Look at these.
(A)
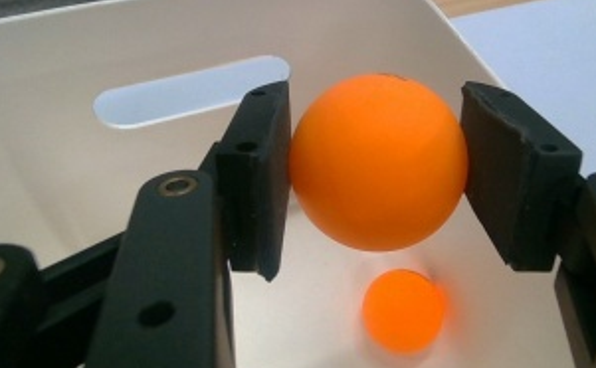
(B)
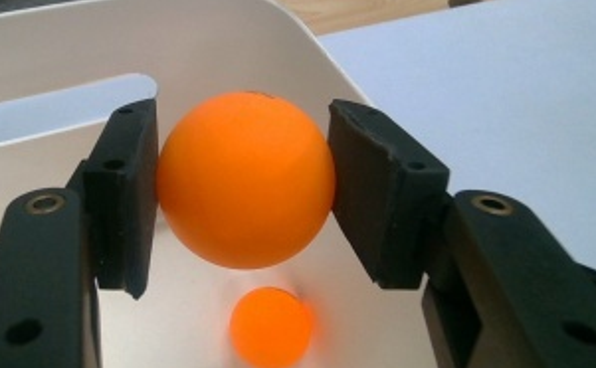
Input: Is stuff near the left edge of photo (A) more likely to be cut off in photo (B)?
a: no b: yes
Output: b
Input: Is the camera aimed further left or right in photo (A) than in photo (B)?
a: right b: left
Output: b
